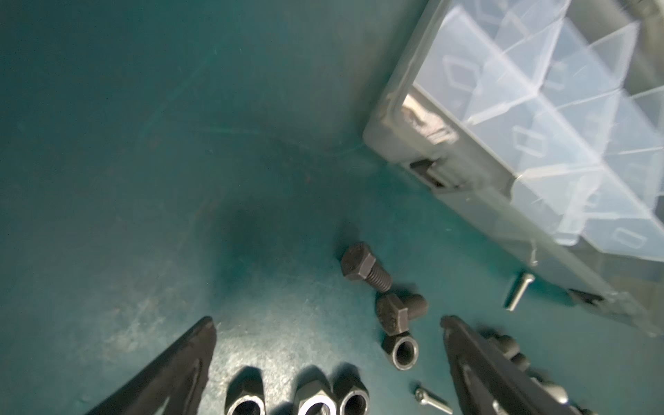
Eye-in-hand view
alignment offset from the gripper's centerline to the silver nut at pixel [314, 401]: 7 mm to the left, 69 mm down
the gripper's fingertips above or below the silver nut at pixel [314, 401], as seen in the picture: above
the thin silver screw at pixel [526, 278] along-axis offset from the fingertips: 94 mm
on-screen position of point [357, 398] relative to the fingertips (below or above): below
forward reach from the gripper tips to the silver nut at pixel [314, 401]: 11 mm
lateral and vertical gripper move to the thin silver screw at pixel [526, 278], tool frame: 180 mm to the right, 64 mm down
